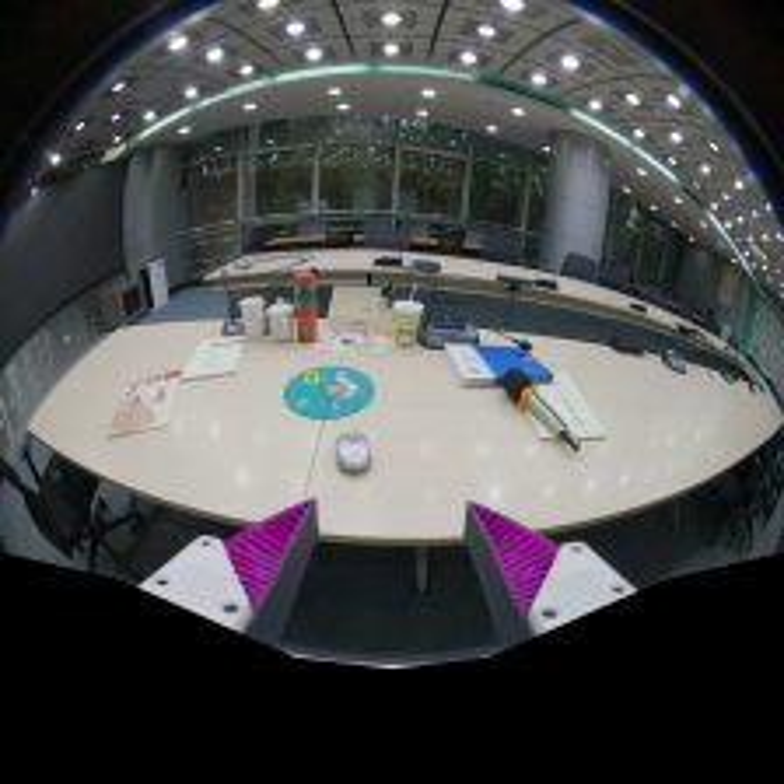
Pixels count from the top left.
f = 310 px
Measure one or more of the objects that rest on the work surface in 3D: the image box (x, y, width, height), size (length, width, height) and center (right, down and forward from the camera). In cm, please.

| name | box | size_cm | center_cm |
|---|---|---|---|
| silver computer mouse | [336, 434, 35, 38] | [7.6, 5.5, 3.0] | [-7.0, 11.3, 54.9] |

